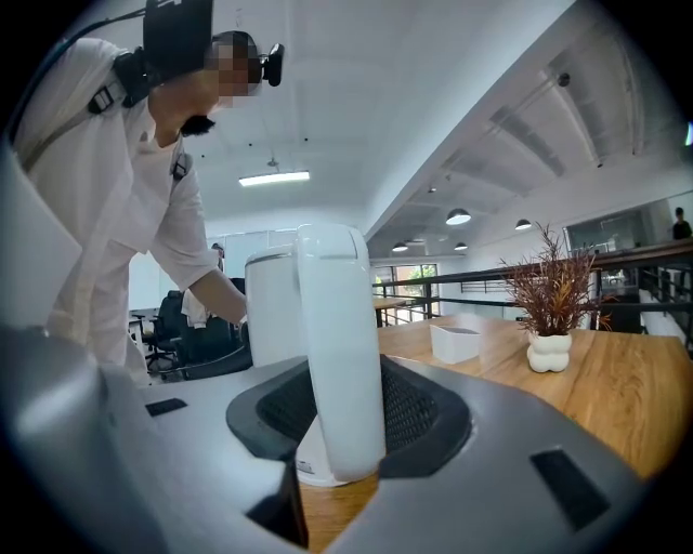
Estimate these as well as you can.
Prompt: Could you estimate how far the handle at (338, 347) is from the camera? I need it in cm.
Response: 7.8 centimeters.

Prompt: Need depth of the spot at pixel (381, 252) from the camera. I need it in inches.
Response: 232.8 inches.

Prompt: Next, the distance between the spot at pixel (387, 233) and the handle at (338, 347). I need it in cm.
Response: 608.8 centimeters.

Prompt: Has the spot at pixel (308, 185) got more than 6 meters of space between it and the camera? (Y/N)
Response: N.

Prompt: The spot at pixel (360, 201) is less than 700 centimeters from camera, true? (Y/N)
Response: Y.

